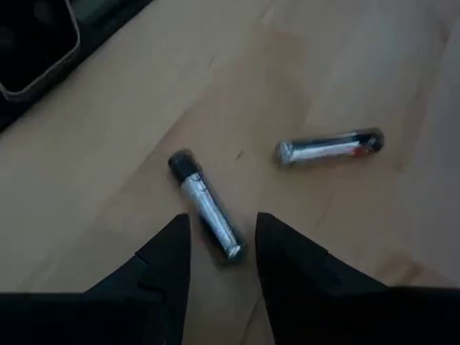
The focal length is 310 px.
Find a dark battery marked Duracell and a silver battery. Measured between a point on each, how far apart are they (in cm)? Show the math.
Dark battery marked Duracell: at (186, 169), depth ≈ 11.6 cm
Silver battery: at (358, 143), depth ≈ 12.4 cm
Gap in the image plane ≈ 7.0 cm
Depth gap = 12.4 − 11.6 = 0.8 cm
Distance = √(gap in the image plane² + depth gap²) = √(7.0² + 0.8²) = 7.0 cm
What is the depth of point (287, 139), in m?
0.130
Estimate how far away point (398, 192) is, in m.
0.122
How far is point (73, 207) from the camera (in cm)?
11.2
